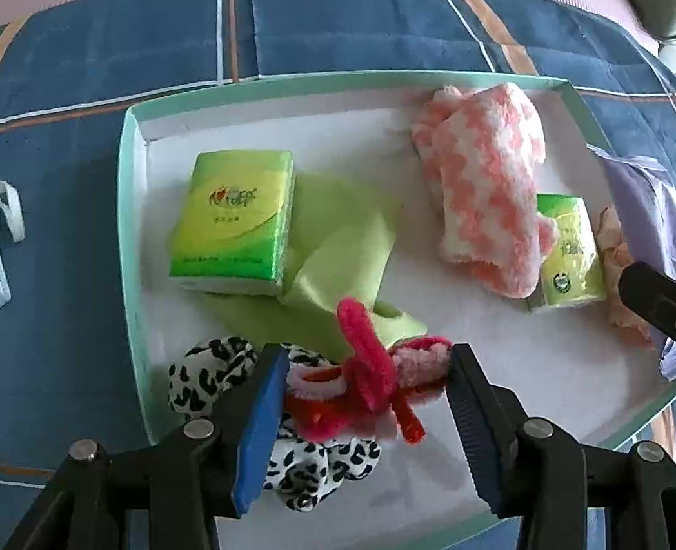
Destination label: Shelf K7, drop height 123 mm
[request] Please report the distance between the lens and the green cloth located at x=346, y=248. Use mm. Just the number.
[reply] 163
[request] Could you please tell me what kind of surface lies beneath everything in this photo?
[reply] A blue plaid fabric
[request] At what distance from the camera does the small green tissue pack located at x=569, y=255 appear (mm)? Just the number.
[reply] 182
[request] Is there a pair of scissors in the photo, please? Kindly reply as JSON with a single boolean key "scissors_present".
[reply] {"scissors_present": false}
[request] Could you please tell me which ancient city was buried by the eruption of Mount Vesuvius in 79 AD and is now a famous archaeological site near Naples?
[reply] Pompeii was buried by that eruption, as was nearby Herculaneum.
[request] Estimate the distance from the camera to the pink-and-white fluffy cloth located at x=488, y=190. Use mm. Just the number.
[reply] 151
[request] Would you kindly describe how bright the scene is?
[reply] Fairly bright, with soft light
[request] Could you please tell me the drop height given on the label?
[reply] 123 mm
